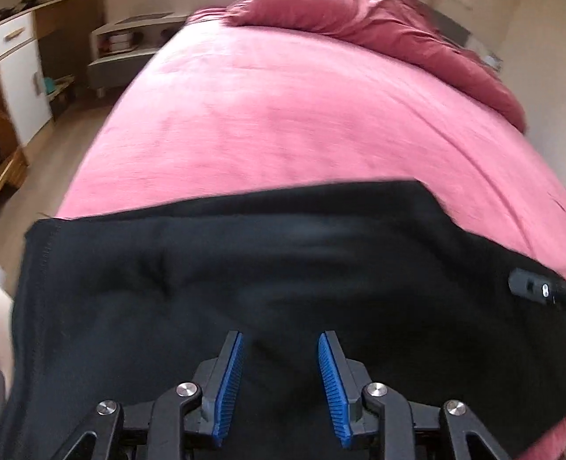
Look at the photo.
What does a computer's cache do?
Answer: It keeps frequently used data close at hand so it can be accessed faster.
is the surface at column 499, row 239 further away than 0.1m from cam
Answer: yes
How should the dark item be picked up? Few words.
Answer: Pinch a raised fold, lift gently
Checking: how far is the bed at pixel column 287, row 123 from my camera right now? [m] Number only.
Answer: 0.292
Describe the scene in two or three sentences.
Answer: A dark piece of cloth, which looks like clothing, is spread over a bed with a pink cover. Gripper fingers with blue tips reach in from the bottom edge, and part of another gripper shows at the right. A reddish-pink bundle of fabric lies at the far end, with a wood-toned floor and some furniture at the upper left.
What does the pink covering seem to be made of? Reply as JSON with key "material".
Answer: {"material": "fabric"}
